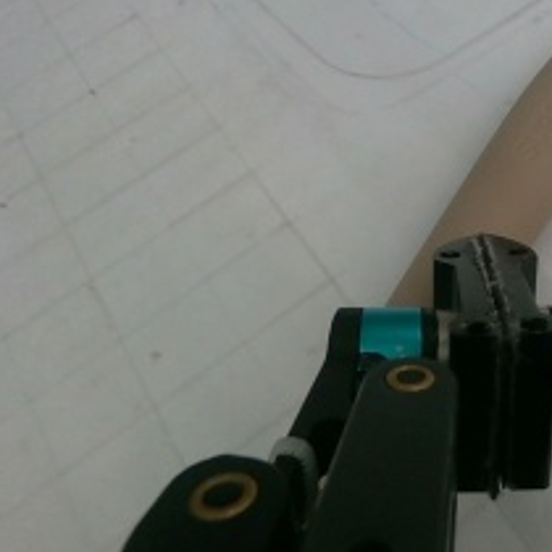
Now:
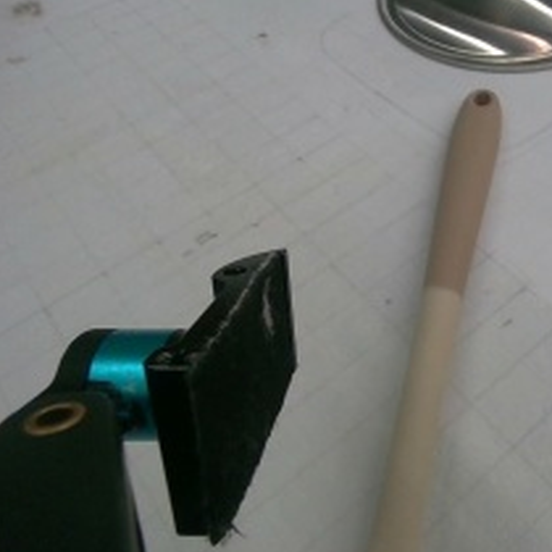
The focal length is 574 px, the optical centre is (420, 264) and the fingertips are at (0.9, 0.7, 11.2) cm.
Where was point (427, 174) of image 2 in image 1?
[270, 122]
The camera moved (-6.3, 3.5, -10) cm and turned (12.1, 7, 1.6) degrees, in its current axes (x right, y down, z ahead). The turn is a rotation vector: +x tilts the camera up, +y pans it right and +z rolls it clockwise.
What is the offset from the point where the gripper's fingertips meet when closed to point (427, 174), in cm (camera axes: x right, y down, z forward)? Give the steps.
Same point in image 1: (270, 122)
Lens distortion: small
Corrected for the turn = (270, 122) rotated by (-12.1, -7, -1.6) degrees = (195, 248)
Parallax in x = 195 − 427 = -232 px
Pixels from centre = 195 − 420 = -225 px
Depth = (focal length × move right − pixels from centre × move ahead) ÷ parallax = (574 × (-6.3) − (-225) × (-10)) ÷ (-232) = (-3616.2 − 2250) ÷ (-232) = -5866.2 ÷ (-232) = 25.3 cm
Right of the camera = (x − centre x) × depth ÷ focal length = (427 − 420) × 25.3 ÷ 574 = 0.3 cm
Down from the camera = (y − centre y) × depth ÷ focal length = (174 − 264) × 25.3 ÷ 574 = -4.0 cm
Offset = (right, down, depth) − fingertips = (0.3, -4.0, 25.3) − (0.9, 0.7, 11.2) = (-0.6, -4.7, 14.1) cm
Would closing now pinch that exact spot? no
